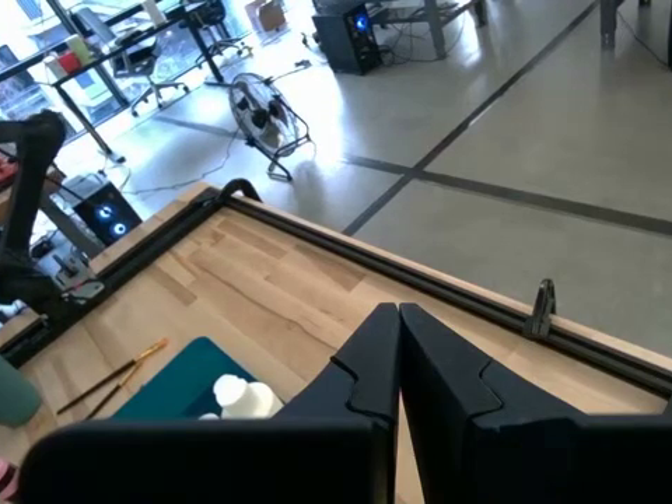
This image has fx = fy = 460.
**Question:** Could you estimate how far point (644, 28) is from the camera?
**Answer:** about 102.6 inches

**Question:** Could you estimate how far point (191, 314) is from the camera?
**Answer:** about 29.8 inches

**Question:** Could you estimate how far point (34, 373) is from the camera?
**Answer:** about 31.4 inches

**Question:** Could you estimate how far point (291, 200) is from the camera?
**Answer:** about 102.8 inches

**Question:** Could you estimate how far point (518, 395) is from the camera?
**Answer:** about 2.5 inches

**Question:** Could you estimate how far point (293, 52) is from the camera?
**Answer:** about 186.7 inches

